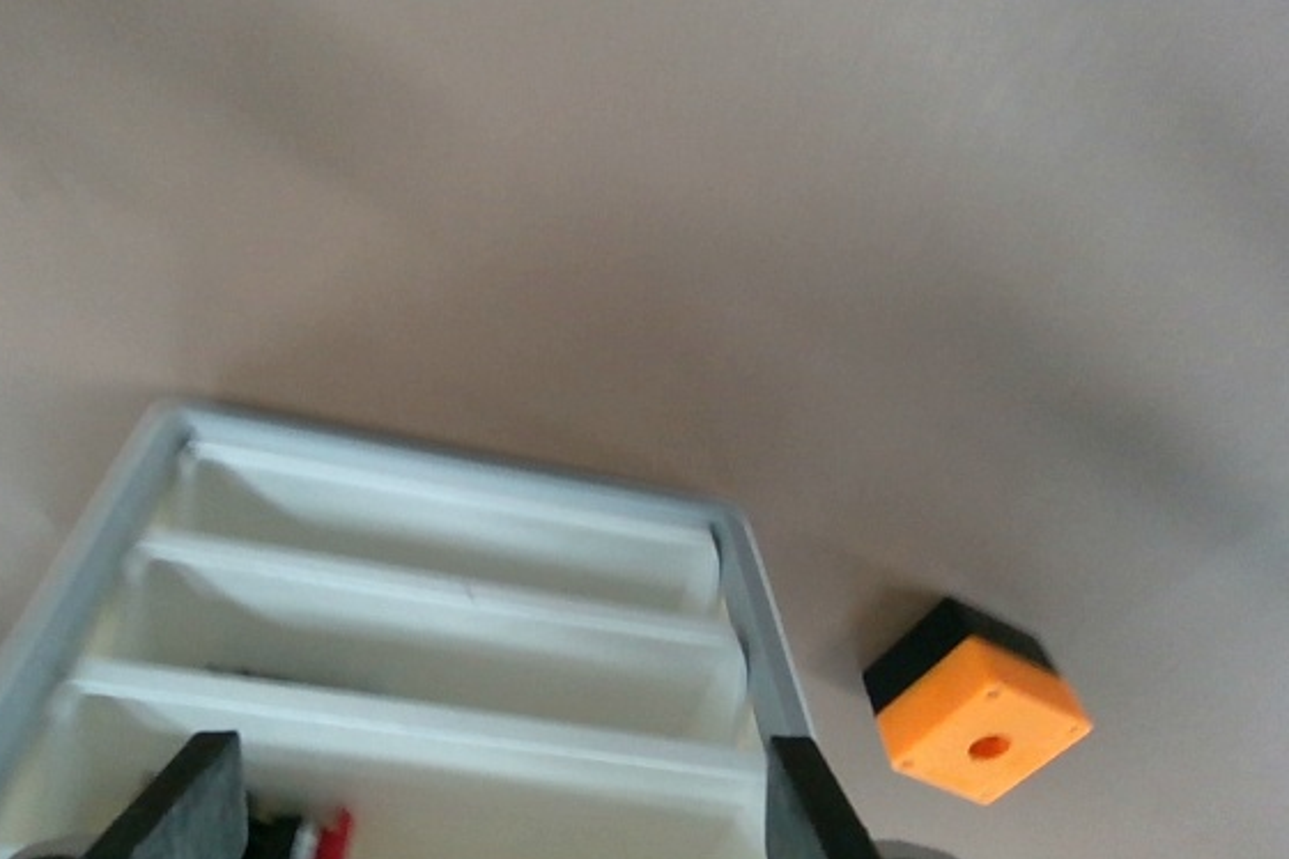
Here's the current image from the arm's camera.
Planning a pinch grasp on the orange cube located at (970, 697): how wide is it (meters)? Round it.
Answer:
0.11 meters
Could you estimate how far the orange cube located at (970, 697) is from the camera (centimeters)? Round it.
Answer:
45 centimeters
